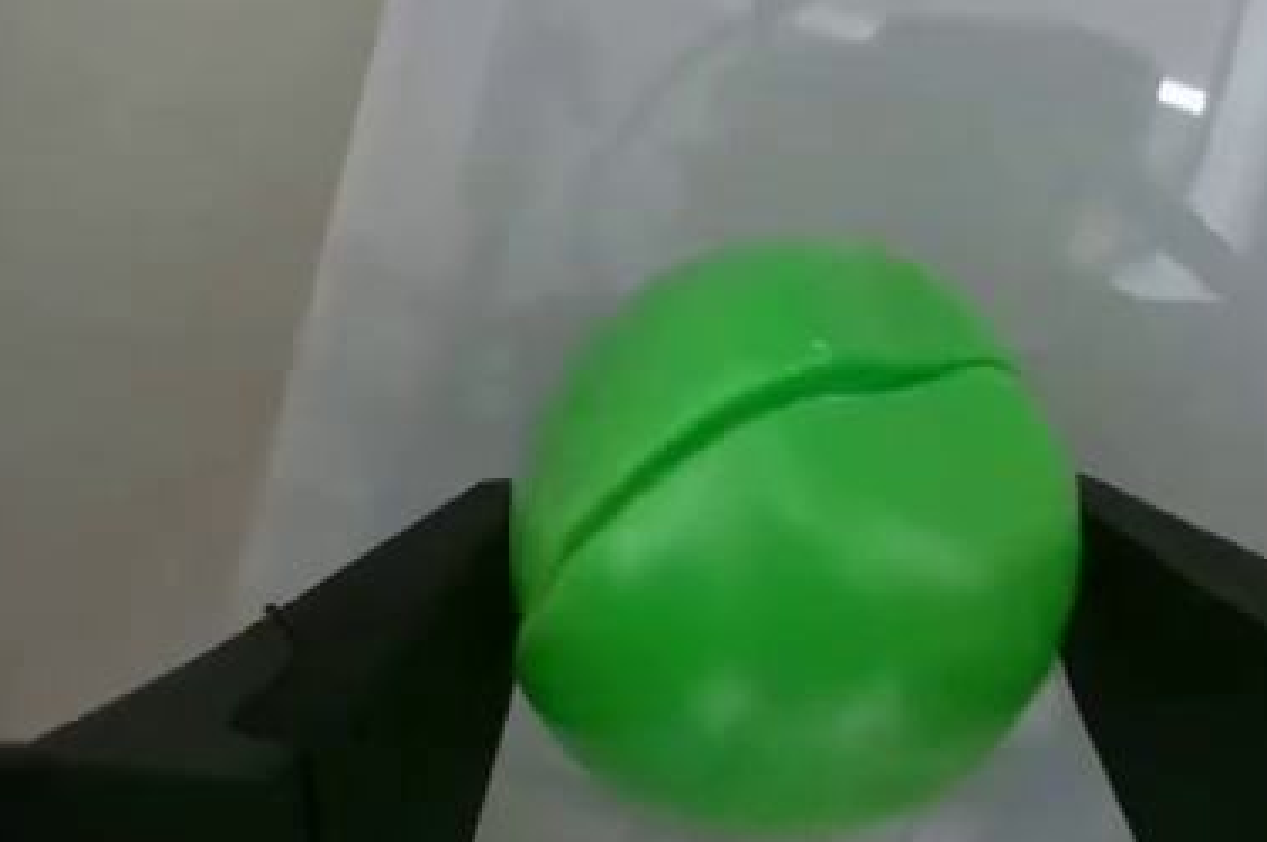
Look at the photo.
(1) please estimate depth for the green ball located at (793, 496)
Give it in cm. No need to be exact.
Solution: approx. 8 cm
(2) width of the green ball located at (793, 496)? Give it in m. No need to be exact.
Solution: approx. 0.05 m
